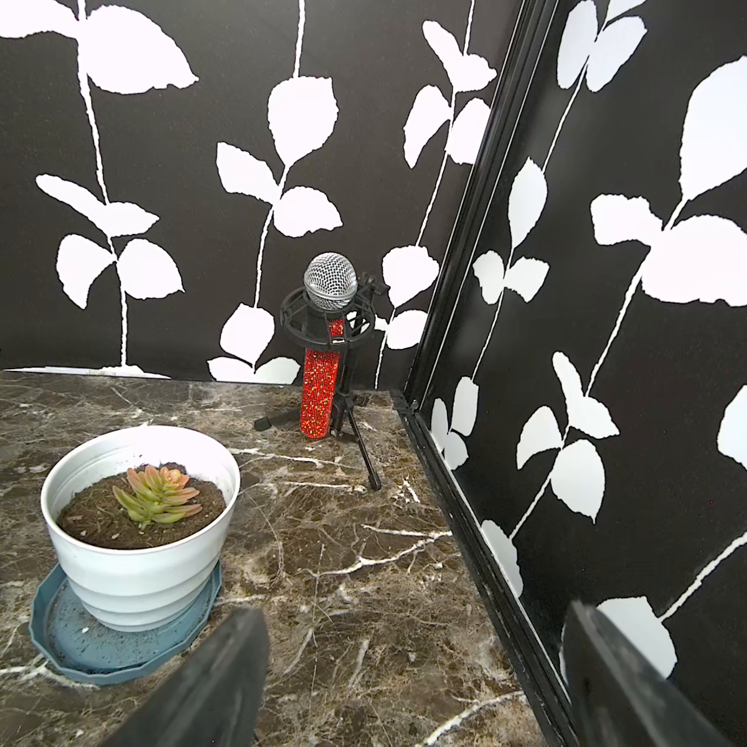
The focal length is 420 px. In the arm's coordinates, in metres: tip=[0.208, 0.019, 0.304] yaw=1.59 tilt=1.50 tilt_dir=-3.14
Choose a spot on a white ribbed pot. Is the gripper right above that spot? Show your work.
White ribbed pot: at (141, 575)
Where the gripper would land: below the picture
Error right in the picture ≈ -0.142 m
Error up in the picture ≈ 0.127 m
Picture right, in the arm's axes = (cos(yaw), sin(yaw)) = (cos(1.59), sin(1.59)) = (-0.019, 1.000)
Picture up, in the arm's axes = (-sin(yaw), cos(yaw)) = (-1.000, -0.019)
Move = error right × picture right + error up × picture up = -0.142 × (-0.019, 1.000) + 0.127 × (-1.000, -0.019) = (-0.124, -0.144) m
New position = tip + move = (0.208, 0.019) + (-0.124, -0.144) = (0.084, -0.125) m
Length of the move = √((-0.124)² + (-0.144)²) = 0.190 m
Lined up (within 0.02 m)? 0.190 ≥ 0.02, so no
